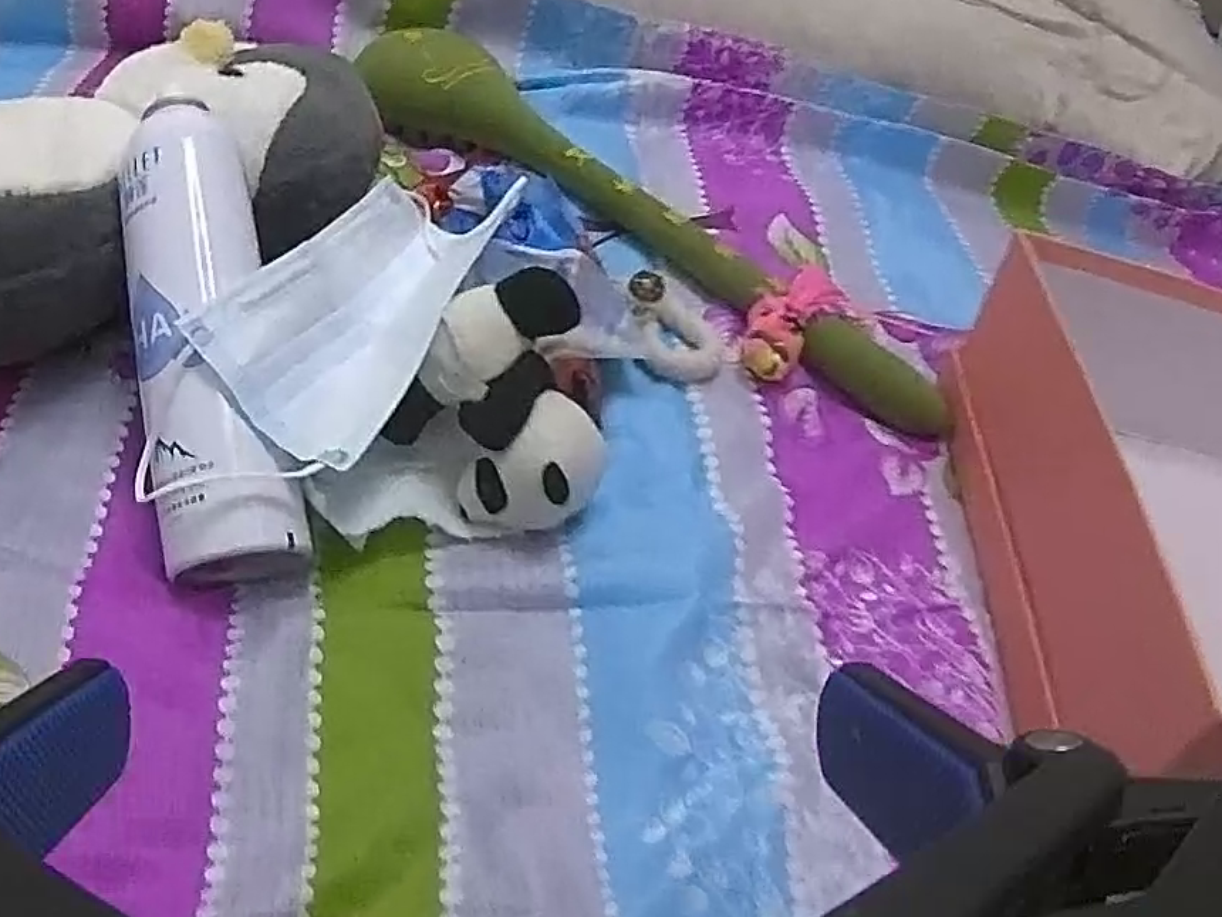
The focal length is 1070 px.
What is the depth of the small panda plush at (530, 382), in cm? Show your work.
Actual size ~ 10.3 cm
Endpoints: (462, 510), (576, 297)
Size in pixels = sqrt((576 - 462)**2 + (510 - 297)**2) = 242 px
Depth = focal length * actual size / size in pixels = 1070 * 10.3 / 242 = 45.5 cm
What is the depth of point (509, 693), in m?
0.404
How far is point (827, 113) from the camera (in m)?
0.716
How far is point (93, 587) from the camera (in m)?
0.403
